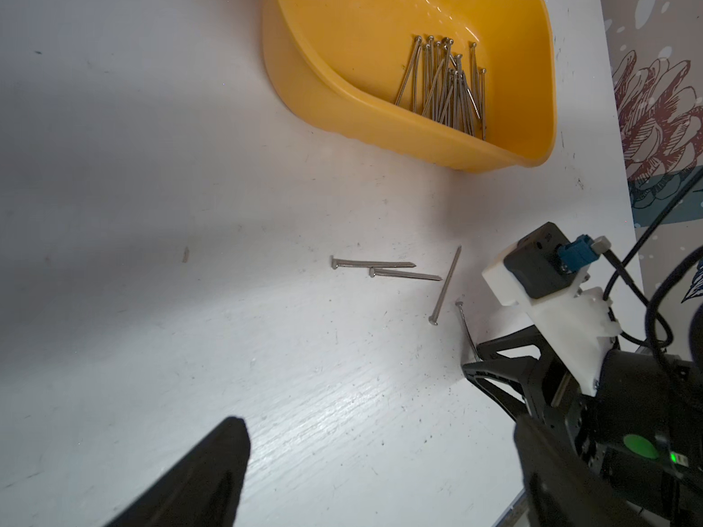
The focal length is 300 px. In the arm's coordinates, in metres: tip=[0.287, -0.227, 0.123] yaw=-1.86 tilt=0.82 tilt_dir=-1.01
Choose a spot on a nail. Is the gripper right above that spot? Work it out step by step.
Nail: at (375, 270)
Where the gripper would land: (279, 364)
Error right in the picture ≈ 0.068 m
Error up in the picture ≈ 0.056 m
Picture right, in the arm's axes = (cos(yaw), sin(yaw)) = (cos(-1.86), sin(-1.86)) = (-0.285, -0.958)
Picture up, in the arm's axes = (-sin(yaw), cos(yaw)) = (0.958, -0.285)
Move = error right × picture right + error up × picture up = 0.068 × (-0.285, -0.958) + 0.056 × (0.958, -0.285) = (0.034, -0.081) m
Goal = tip + move = (0.287, -0.227) + (0.034, -0.081) = (0.321, -0.308) m
Distance to move = √(0.034² + (-0.081)²) = 0.088 m
Lined up (within 0.02 m)? 0.088 ≥ 0.02, so no
